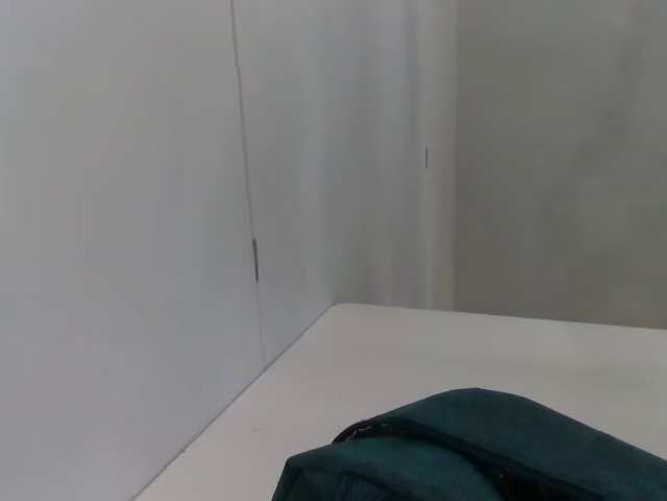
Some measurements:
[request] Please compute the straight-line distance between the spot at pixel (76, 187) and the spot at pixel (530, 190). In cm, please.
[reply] 129 cm.
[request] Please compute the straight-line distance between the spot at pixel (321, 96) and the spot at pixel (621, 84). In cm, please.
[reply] 94 cm.
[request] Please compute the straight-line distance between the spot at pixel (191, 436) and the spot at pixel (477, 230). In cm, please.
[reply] 116 cm.
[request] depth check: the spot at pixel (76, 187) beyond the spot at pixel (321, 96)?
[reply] No.
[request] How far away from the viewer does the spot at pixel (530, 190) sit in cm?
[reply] 152 cm.
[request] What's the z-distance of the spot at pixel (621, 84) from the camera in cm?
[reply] 139 cm.
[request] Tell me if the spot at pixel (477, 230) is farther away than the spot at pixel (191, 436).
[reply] Yes.
